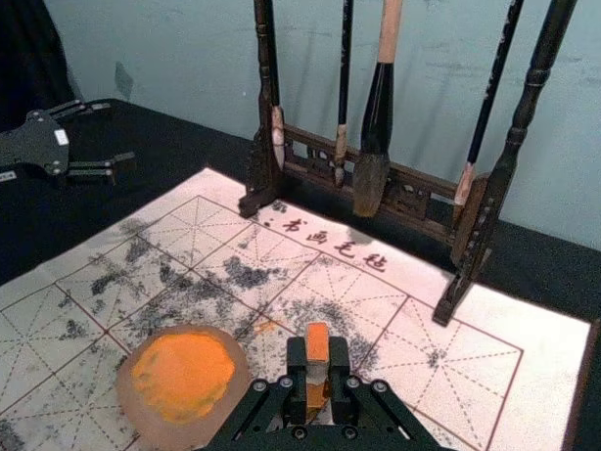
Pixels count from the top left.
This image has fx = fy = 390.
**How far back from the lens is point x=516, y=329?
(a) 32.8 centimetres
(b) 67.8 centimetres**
(a)

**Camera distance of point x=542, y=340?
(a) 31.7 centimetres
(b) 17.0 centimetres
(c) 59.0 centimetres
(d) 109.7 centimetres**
(a)

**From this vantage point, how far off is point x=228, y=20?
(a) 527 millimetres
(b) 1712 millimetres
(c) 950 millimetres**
(a)

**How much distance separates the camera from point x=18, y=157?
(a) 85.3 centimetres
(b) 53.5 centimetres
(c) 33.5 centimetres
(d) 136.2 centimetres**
(c)

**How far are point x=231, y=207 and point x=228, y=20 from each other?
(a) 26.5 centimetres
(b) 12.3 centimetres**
(a)

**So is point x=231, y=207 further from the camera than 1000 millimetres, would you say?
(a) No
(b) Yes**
(a)

